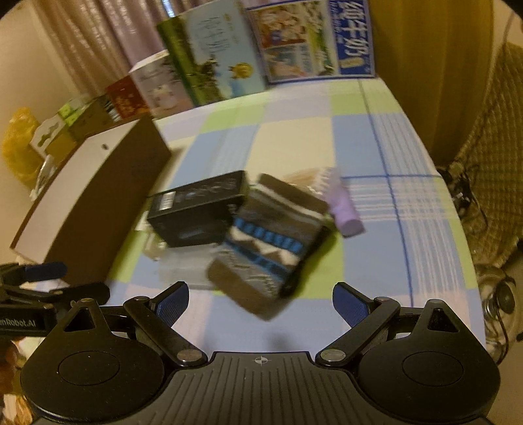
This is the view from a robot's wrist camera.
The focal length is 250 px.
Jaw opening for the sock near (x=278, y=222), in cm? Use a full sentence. The estimated width of the sock near (x=278, y=222) is 8.2 cm.
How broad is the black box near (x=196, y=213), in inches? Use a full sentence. The black box near (x=196, y=213) measures 3.0 in across.
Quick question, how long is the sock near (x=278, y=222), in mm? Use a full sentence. The overall length of the sock near (x=278, y=222) works out to 136 mm.
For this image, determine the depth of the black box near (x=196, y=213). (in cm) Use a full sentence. The estimated depth of the black box near (x=196, y=213) from the camera is 27.1 cm.
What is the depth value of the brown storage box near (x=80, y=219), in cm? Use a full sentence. The camera is separated from the brown storage box near (x=80, y=219) by 28.8 cm.
